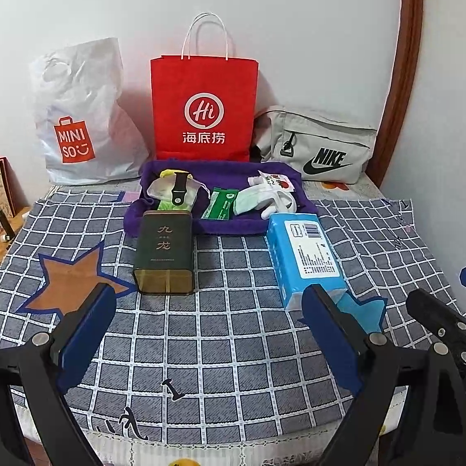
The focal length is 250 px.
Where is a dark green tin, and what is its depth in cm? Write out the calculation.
Pixel: (165, 251)
Endpoints: (136, 250), (193, 249)
Apparent span = √((193 - 136)² + (250 - 249)²) = 57 px
Actual span ≈ 7.9 cm
Depth = focal length · actual span / apparent span = 250 · 7.9 / 57 = 34.6 cm
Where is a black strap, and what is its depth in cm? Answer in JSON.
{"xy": [180, 189], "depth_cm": 46.1}
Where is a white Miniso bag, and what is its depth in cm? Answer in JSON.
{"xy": [81, 117], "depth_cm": 41.4}
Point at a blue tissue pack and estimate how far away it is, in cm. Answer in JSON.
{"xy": [306, 256], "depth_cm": 34.4}
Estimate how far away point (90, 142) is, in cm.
45.2
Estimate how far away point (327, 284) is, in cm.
30.8
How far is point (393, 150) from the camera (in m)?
0.661
